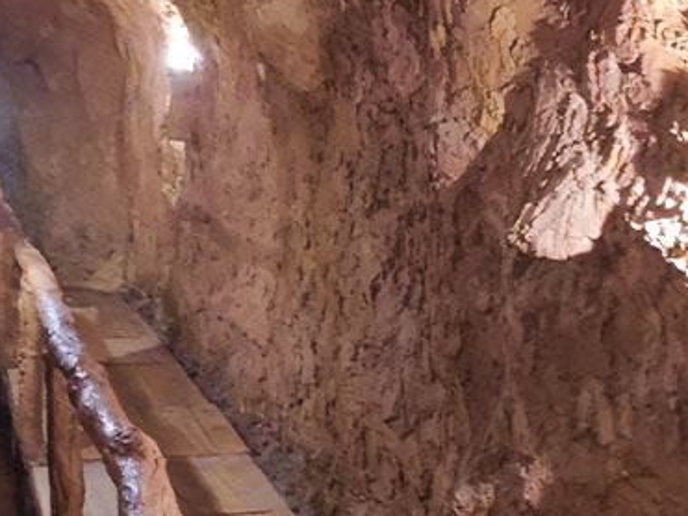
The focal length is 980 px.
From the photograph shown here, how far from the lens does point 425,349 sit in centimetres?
374

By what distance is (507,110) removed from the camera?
3.18 metres

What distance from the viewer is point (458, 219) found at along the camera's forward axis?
349 cm

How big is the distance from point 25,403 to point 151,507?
245cm

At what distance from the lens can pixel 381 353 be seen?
402 centimetres

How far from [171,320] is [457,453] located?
3.21 meters

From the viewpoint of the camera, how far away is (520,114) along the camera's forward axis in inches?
123

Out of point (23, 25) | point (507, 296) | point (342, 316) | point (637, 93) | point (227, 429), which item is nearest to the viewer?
point (637, 93)

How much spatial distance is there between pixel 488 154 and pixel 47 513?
96.2 inches

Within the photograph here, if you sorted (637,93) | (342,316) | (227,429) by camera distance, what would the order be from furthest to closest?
(227,429) → (342,316) → (637,93)

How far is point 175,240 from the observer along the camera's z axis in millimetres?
6397

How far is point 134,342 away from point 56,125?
7.97ft

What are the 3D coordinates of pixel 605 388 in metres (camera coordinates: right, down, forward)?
(0.76, 0.38, 2.90)

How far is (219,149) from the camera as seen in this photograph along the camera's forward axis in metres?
5.57

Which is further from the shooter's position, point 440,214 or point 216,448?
point 216,448

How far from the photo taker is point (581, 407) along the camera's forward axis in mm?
2975

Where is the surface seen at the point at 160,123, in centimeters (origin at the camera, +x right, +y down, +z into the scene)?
(-123, -90, 657)

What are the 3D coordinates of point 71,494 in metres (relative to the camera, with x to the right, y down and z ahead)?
(-0.98, 0.85, 3.50)

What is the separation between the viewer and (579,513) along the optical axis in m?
2.99

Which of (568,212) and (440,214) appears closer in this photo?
(568,212)

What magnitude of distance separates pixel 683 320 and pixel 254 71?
9.48 feet

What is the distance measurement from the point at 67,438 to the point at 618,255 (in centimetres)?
202

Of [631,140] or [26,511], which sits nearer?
[631,140]
